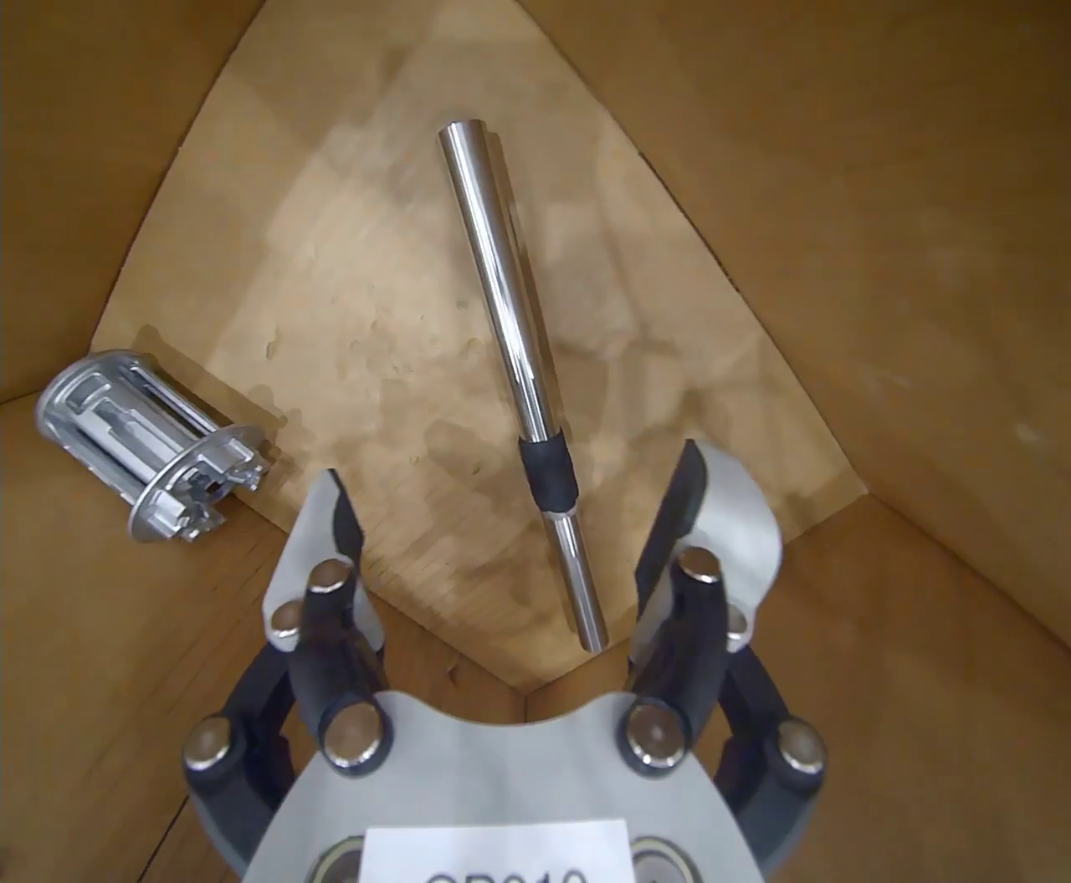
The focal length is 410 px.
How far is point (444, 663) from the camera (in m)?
0.224
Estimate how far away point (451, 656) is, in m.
0.230
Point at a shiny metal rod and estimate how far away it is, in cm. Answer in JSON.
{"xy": [502, 292], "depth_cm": 15.2}
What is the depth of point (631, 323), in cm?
16.6
